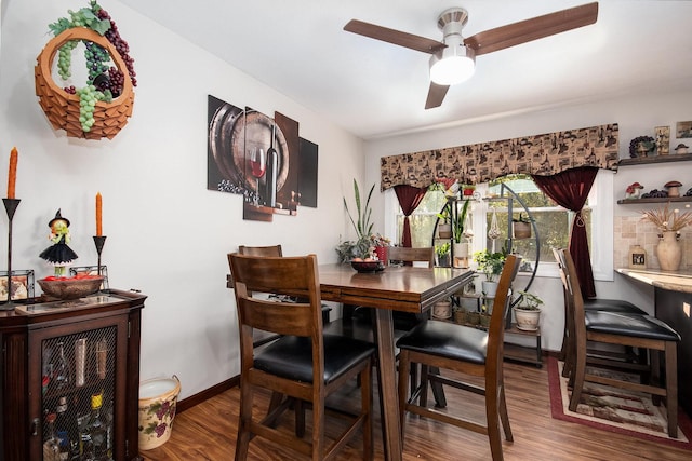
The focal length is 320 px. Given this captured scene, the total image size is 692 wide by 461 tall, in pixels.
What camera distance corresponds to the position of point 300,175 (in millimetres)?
3217

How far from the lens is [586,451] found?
1696mm

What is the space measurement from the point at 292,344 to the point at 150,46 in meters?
1.98

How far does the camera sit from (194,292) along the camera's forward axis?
220cm

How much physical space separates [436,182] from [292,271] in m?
3.02

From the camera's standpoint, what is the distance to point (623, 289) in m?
2.95

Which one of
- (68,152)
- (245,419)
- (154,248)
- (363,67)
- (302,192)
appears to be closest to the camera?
(245,419)

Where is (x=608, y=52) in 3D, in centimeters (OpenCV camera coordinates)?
(186, -127, 226)

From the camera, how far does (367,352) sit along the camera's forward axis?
148 cm

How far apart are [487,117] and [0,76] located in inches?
147

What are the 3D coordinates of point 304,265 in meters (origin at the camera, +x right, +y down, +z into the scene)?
(-0.15, 0.12, 1.14)

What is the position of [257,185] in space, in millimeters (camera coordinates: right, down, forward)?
(-754, -389, 2719)

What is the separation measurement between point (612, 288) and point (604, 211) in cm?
74

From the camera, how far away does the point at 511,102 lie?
10.1 feet

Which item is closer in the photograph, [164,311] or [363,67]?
[164,311]

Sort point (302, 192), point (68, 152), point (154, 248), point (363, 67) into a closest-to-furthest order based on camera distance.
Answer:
point (68, 152)
point (154, 248)
point (363, 67)
point (302, 192)

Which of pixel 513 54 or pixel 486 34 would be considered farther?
pixel 513 54

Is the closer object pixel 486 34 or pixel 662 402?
pixel 486 34

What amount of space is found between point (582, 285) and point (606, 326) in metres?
1.12

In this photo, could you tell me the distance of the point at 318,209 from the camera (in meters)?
3.50

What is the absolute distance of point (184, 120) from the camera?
2145 mm

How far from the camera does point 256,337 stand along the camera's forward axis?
2689 mm

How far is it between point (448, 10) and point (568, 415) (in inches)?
103
